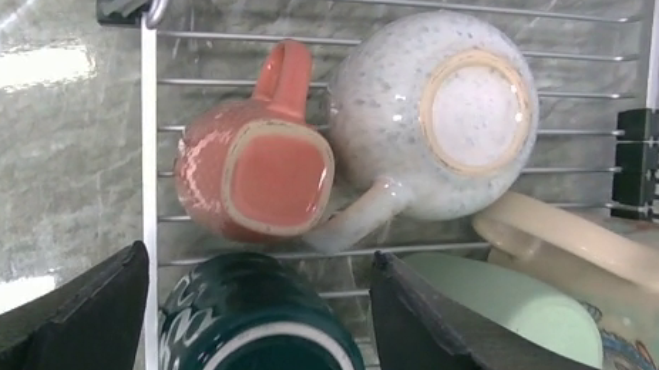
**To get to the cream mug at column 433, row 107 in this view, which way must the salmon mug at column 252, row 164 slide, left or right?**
Right.

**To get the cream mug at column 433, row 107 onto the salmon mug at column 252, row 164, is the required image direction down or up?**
Down.

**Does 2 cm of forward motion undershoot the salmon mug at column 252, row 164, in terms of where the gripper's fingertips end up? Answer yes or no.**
Yes.

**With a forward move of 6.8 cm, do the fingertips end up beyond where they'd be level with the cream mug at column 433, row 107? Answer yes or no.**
No.

